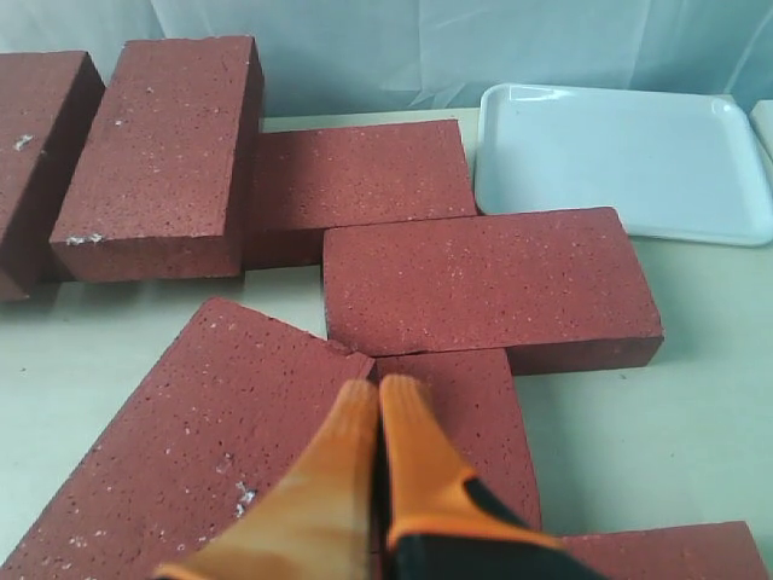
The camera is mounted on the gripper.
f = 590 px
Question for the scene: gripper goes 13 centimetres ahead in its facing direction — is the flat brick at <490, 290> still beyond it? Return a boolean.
true
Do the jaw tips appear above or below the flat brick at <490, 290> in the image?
The jaw tips appear below the flat brick at <490, 290> in the image.
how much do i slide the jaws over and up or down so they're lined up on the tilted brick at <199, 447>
To point right at the tilted brick at <199, 447>, I need to shift 9.7 centimetres to the left and 13.4 centimetres down.
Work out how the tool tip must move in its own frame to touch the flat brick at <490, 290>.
The TCP reaches the flat brick at <490, 290> after a tool-frame translation of 8.2 centimetres to the right, 9.7 centimetres down and 29.8 centimetres forward.
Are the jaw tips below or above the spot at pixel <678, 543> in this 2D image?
In the 2D image, the jaw tips are above the spot at pixel <678, 543>.
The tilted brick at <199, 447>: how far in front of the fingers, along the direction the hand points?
The fingertips would draw level with the tilted brick at <199, 447> after a forward move of 16.8 centimetres.
